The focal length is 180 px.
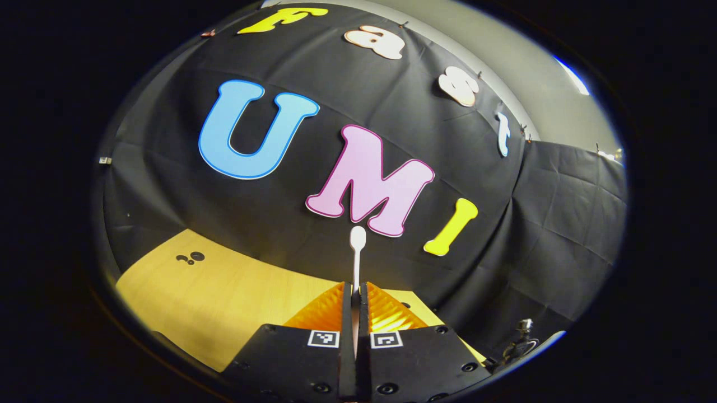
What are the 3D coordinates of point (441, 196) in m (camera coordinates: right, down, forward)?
(0.308, -0.039, 0.613)

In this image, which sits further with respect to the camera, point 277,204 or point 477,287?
point 477,287

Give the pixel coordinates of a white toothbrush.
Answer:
(357,245)

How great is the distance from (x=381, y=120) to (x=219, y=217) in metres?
0.630

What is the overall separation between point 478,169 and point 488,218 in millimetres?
291

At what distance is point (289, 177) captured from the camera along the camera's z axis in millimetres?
481

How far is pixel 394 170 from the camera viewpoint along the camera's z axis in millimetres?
544

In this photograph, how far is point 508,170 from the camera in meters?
0.654

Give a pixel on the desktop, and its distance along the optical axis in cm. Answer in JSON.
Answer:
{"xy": [223, 290], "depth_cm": 34.5}

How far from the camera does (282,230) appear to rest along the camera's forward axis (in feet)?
1.763

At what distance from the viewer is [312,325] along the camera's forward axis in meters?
0.067

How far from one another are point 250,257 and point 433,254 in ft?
2.477

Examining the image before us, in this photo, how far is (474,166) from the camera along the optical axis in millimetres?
600

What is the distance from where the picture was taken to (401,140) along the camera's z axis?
0.518m

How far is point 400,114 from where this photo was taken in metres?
0.487

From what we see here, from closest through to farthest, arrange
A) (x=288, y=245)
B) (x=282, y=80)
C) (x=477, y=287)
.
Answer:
(x=282, y=80)
(x=288, y=245)
(x=477, y=287)

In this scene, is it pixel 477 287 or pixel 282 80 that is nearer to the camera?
pixel 282 80

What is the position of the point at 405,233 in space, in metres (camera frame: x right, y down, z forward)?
(0.173, 0.113, 0.632)

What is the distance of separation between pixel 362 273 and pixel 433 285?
435mm
